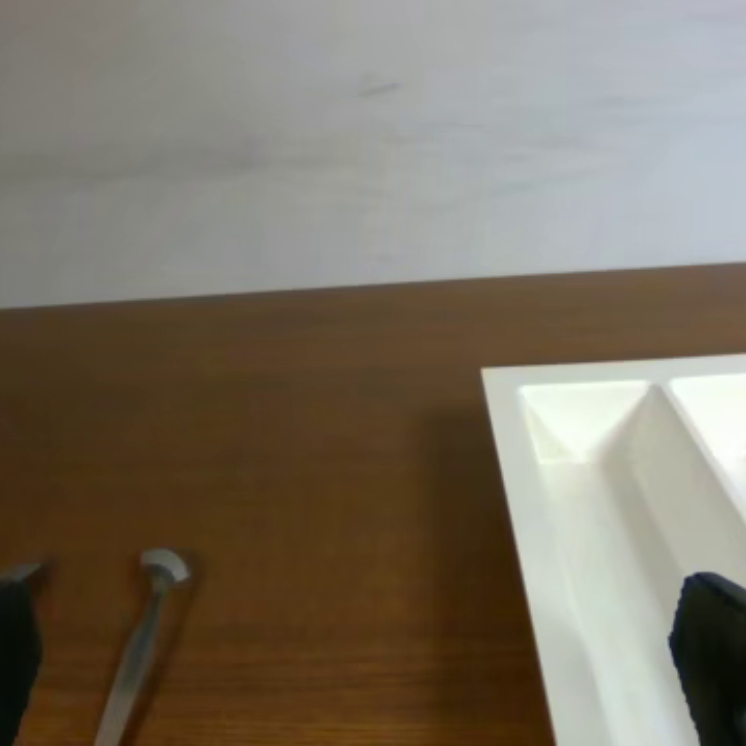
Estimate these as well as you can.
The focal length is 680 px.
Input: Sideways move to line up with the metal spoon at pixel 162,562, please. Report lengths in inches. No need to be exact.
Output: Left 4 inches.
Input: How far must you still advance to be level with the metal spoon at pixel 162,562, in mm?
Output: 190 millimeters.
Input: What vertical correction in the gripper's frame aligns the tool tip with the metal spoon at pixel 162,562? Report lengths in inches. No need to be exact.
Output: Down 6 inches.
